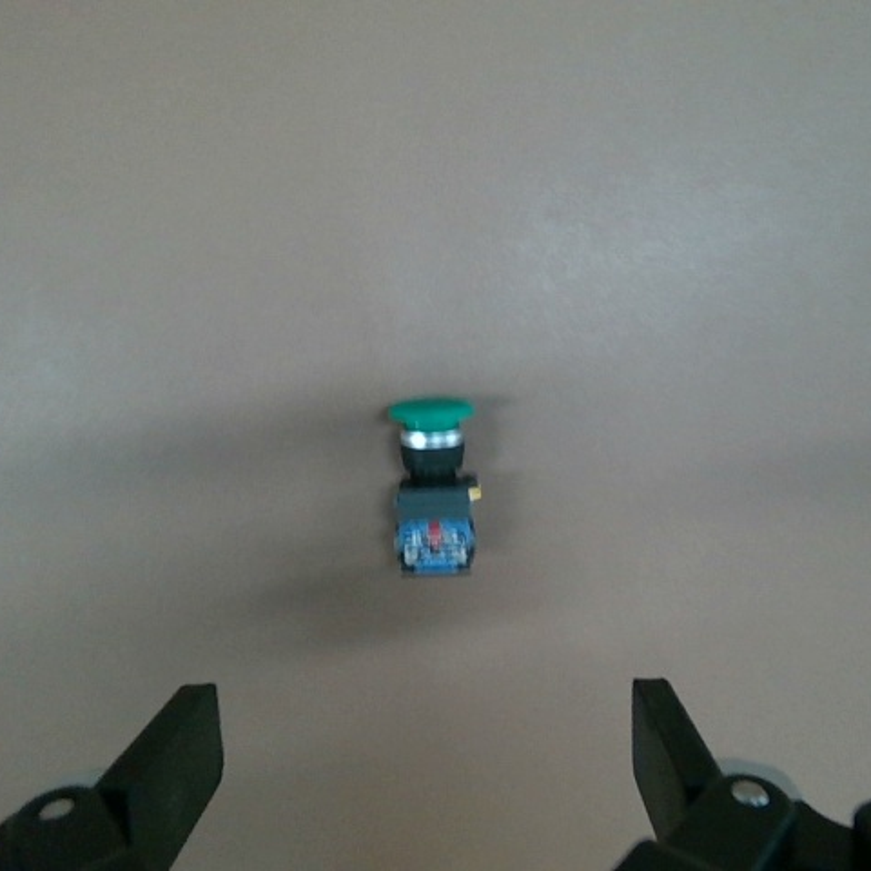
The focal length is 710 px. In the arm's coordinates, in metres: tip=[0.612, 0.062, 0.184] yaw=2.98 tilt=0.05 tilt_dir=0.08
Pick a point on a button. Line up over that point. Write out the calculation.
Button: pixel (434, 494)
Going straight down, the gripper lands at: (460, 528)
Offset right in the picture ≈ -0.011 m
Offset up in the picture ≈ 0.015 m
Picture right, in the arm's axes = (cos(yaw), sin(yaw)) = (cos(2.98), sin(2.98)) = (-0.987, 0.161)
Picture up, in the arm's axes = (-sin(yaw), cos(yaw)) = (-0.161, -0.987)
Move = offset right * picture right + offset up * picture up = -0.011 * (-0.987, 0.161) + 0.015 * (-0.161, -0.987) = (0.008, -0.017) m
Goal = tip + move = (0.612, 0.062) + (0.008, -0.017) = (0.620, 0.045) m
Length of the move = sqrt(0.008^2 + (-0.017)^2) = 0.019 m
Lined up before moving (within 0.02 m)? 0.019 < 0.02, so yes
